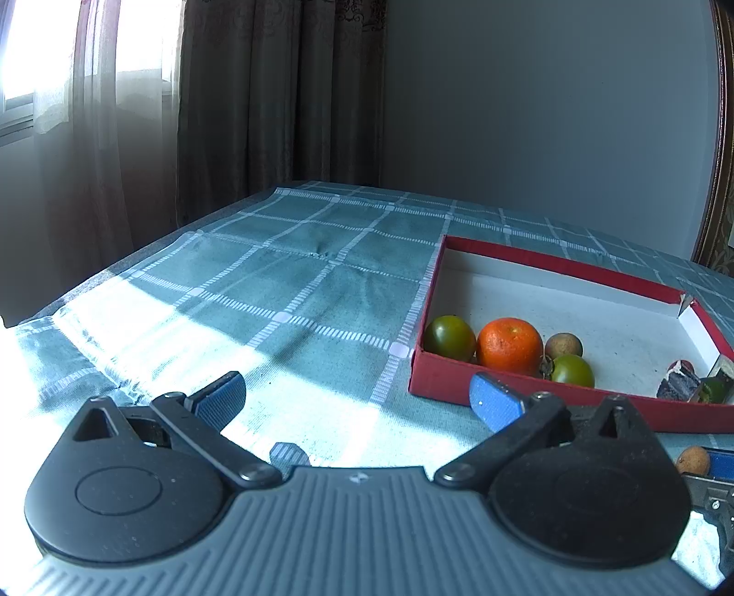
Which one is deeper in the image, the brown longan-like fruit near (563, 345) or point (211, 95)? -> point (211, 95)
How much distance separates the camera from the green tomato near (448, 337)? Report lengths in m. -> 0.194 m
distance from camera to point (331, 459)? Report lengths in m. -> 0.150 m
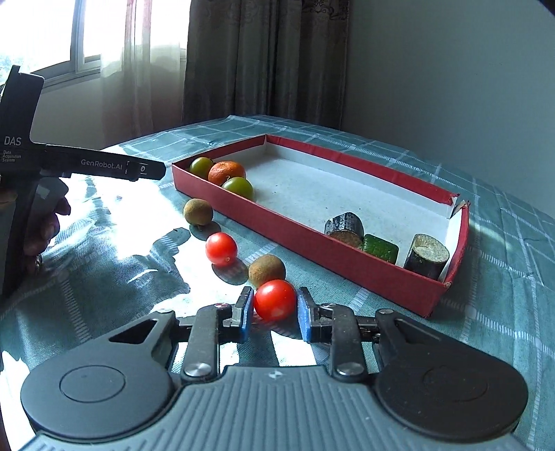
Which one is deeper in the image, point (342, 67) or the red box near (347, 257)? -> point (342, 67)
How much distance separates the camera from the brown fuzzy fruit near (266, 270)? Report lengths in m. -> 0.173 m
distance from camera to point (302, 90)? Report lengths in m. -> 1.122 m
